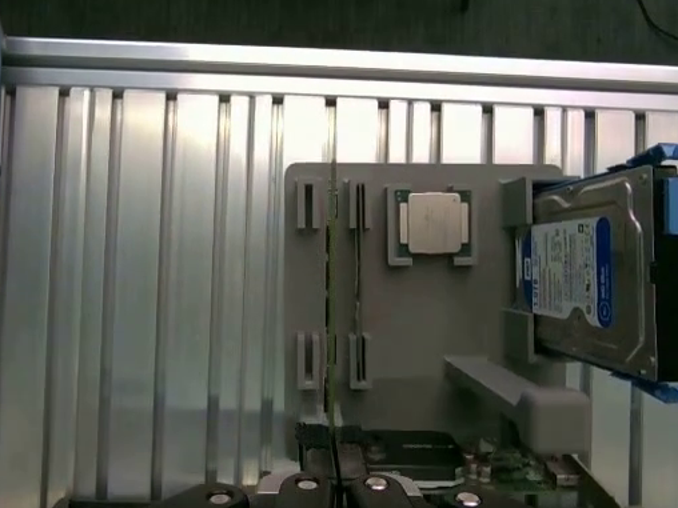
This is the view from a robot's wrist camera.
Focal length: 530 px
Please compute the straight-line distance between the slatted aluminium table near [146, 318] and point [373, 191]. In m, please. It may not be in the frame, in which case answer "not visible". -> about 0.190 m
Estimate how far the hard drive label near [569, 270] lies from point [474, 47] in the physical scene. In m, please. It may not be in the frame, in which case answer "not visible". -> about 1.120 m
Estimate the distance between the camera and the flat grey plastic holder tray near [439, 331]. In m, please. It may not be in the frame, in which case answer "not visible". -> about 0.391 m
